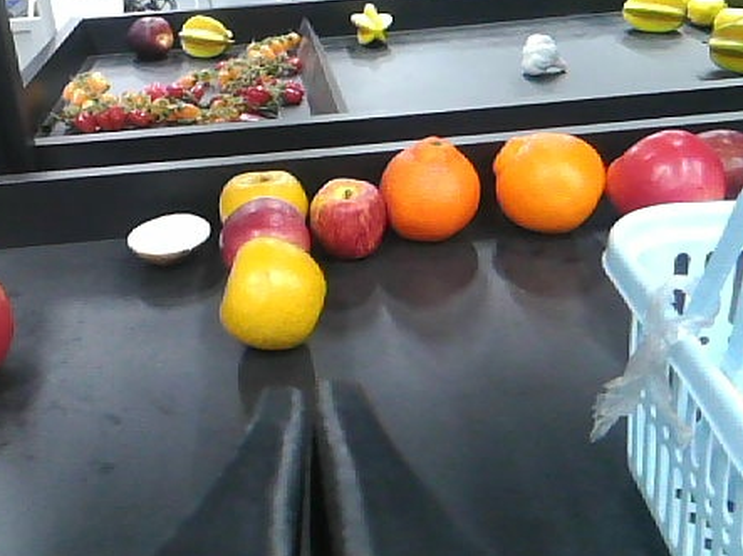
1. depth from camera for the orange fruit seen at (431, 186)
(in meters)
It's roughly 0.729 m from the lens.
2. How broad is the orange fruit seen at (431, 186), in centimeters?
Something like 8.8 cm.
